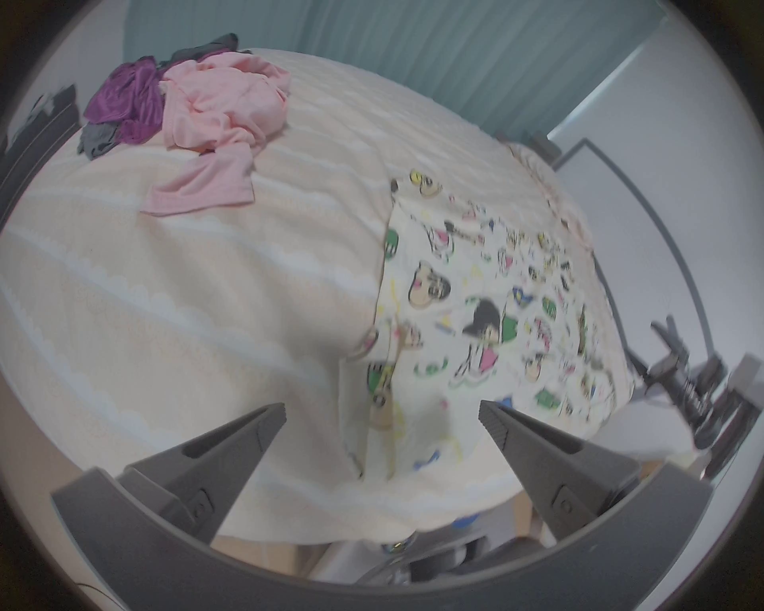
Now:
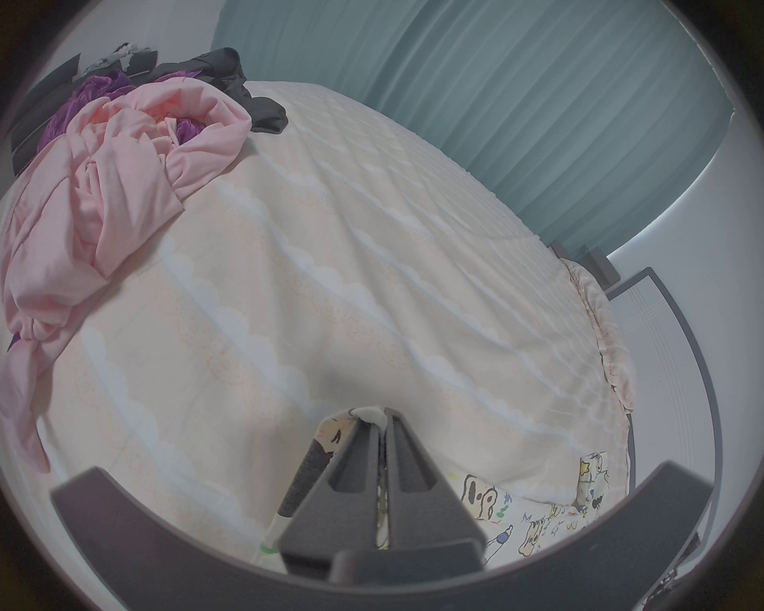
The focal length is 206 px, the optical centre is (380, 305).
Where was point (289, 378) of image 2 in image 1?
[373, 152]
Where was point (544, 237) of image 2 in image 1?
[487, 128]
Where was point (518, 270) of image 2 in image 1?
[458, 139]
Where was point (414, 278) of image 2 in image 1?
[399, 134]
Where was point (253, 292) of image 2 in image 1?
[345, 133]
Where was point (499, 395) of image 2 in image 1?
[457, 175]
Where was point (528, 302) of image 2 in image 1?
[468, 152]
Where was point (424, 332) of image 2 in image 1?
[412, 148]
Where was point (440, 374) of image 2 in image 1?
[425, 160]
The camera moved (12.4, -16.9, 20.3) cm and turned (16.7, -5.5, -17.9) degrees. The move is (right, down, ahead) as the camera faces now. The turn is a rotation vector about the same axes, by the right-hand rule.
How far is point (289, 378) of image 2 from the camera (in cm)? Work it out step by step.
In image 1: (373, 152)
Lens distortion: too large to triangulate
Depth: about 10.5 cm
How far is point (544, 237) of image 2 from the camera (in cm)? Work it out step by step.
In image 1: (487, 128)
Lens distortion: too large to triangulate
Depth: about 111.0 cm
